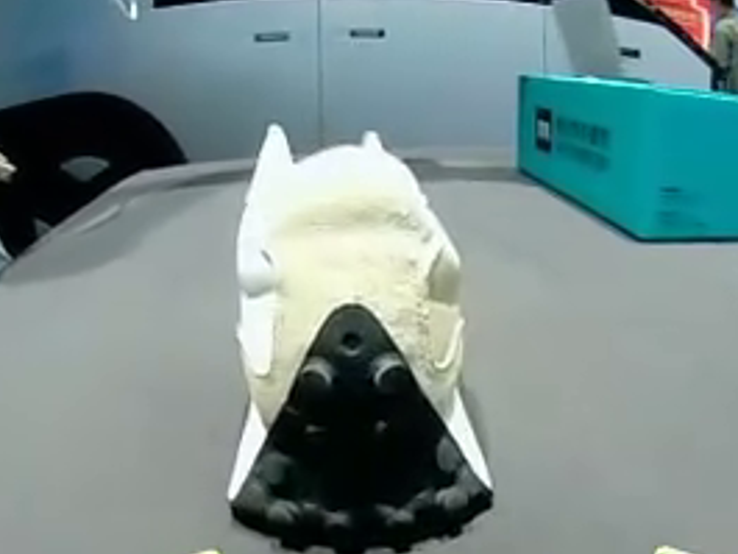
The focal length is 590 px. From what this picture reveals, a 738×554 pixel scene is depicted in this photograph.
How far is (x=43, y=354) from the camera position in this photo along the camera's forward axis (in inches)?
13.25

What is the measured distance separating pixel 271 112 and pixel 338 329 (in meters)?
2.543

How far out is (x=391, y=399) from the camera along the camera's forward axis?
0.511ft

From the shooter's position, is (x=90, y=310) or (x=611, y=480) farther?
(x=90, y=310)

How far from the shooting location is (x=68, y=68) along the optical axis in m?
2.387

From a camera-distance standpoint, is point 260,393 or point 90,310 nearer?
point 260,393

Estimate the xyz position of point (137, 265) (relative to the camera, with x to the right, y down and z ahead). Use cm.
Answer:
(-20.2, -1.4, 49.1)

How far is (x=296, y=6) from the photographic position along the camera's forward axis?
2.428 meters

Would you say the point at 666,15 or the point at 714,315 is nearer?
the point at 714,315

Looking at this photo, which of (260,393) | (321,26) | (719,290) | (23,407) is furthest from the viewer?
(321,26)

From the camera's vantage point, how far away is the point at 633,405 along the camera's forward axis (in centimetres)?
25.0

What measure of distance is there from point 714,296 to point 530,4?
2554 mm

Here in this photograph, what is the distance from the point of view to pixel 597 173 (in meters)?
0.566

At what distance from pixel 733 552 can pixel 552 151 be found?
0.590 meters

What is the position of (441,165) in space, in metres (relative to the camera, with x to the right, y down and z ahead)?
(0.108, -0.173, 0.895)

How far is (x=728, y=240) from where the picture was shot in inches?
19.61

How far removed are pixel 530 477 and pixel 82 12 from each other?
9.437 ft

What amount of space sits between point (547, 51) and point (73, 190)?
7.509 feet

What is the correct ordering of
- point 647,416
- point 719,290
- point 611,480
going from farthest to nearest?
point 719,290 > point 647,416 > point 611,480

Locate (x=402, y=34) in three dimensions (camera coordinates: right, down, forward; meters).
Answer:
(0.124, -1.091, 2.498)

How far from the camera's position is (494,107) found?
2614mm

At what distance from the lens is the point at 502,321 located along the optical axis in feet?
1.130

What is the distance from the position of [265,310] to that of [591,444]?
145 millimetres
